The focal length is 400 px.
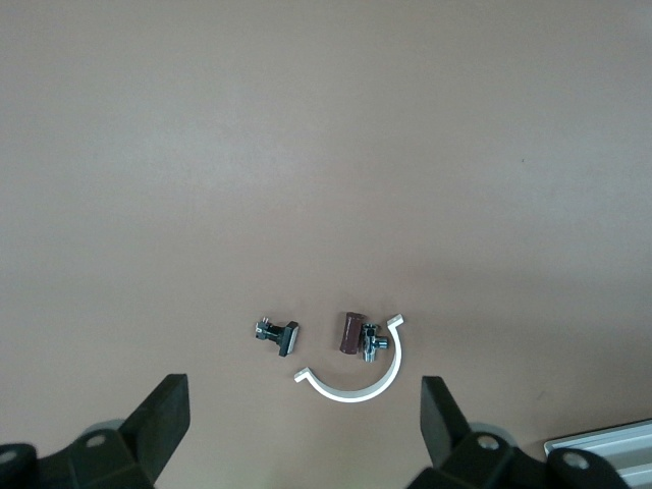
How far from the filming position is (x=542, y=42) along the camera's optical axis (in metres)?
0.58

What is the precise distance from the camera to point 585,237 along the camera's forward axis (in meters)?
0.61

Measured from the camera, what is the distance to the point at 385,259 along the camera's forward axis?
629 mm

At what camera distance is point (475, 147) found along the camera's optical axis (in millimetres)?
604

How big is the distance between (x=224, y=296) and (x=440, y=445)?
559 millimetres

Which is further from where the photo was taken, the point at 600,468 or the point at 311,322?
the point at 311,322

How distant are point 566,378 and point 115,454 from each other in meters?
0.72

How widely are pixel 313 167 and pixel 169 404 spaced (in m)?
0.52

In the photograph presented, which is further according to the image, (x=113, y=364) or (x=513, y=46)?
(x=113, y=364)

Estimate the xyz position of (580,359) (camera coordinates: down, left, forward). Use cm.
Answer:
(18.0, -40.9, 63.7)

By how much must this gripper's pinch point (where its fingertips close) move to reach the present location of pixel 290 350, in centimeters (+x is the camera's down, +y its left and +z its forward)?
(10.5, 5.2, 48.3)

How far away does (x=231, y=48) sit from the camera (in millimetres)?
599

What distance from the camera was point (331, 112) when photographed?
23.83 inches

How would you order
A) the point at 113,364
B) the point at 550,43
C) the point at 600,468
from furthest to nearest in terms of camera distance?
the point at 113,364, the point at 550,43, the point at 600,468

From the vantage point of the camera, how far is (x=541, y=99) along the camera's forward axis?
1.945 ft

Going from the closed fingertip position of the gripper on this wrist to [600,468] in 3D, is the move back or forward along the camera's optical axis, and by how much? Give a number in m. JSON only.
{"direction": "back", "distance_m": 0.070}

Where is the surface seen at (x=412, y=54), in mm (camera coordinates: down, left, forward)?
(-293, -125, 592)

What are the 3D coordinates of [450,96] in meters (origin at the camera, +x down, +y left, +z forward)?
(-0.232, -0.185, 0.597)

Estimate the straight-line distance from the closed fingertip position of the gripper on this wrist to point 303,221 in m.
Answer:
0.47

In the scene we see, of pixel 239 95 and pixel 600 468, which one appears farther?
pixel 239 95

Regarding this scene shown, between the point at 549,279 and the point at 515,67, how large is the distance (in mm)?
331

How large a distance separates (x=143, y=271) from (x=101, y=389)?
22.2 centimetres

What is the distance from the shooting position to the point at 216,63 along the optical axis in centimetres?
60.2

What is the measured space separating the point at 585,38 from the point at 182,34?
1.982 ft

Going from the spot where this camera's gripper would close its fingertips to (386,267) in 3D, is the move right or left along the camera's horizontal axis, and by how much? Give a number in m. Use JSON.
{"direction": "right", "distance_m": 0.102}

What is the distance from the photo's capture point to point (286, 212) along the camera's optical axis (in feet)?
2.05

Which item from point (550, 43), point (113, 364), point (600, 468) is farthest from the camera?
point (113, 364)
